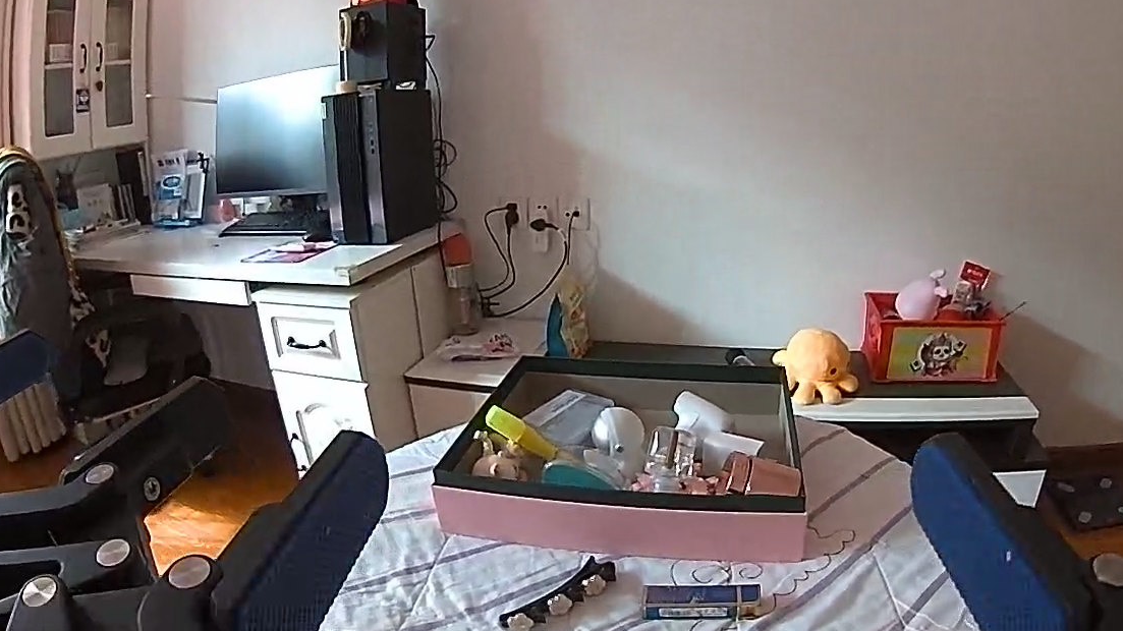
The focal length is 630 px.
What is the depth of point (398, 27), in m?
1.393
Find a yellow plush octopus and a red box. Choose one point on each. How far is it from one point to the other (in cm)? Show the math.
Yellow plush octopus: pixel (811, 361), depth ≈ 133.9 cm
Red box: pixel (948, 347), depth ≈ 135.7 cm
Offset in the image plane ≈ 35.2 cm
Depth offset = 135.7 - 133.9 = 1.8 cm
Straight-line distance = √(offset in the image plane² + depth offset²) = √(35.2² + 1.8²) = 35.2 cm
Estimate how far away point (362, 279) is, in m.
1.291
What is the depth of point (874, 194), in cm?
152.2
